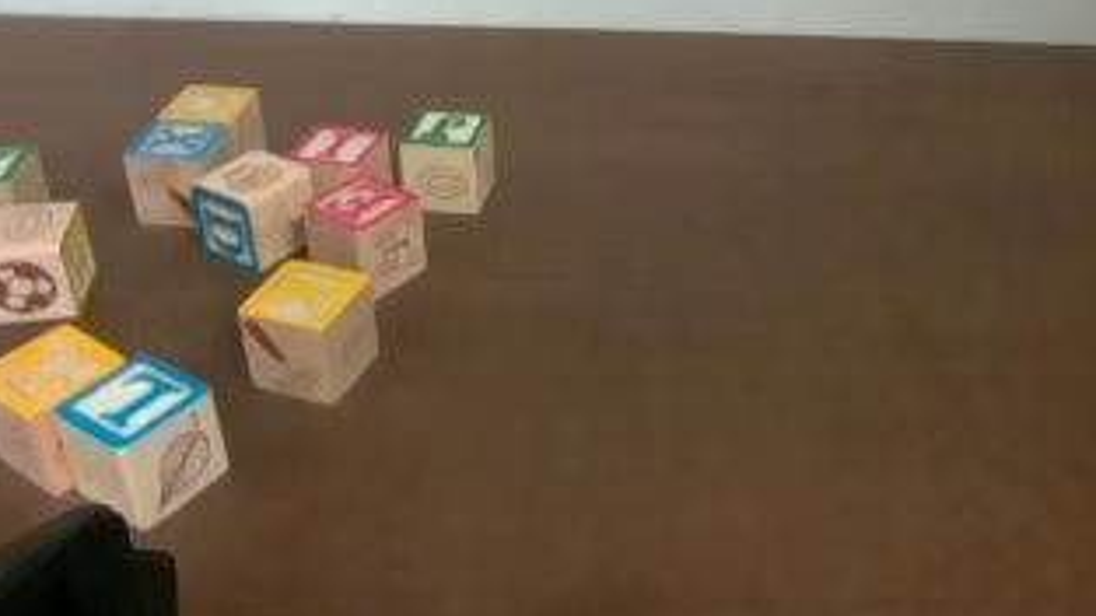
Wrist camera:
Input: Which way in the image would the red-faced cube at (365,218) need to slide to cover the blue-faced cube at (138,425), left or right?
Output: Left.
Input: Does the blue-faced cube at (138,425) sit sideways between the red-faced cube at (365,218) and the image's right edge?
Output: No.
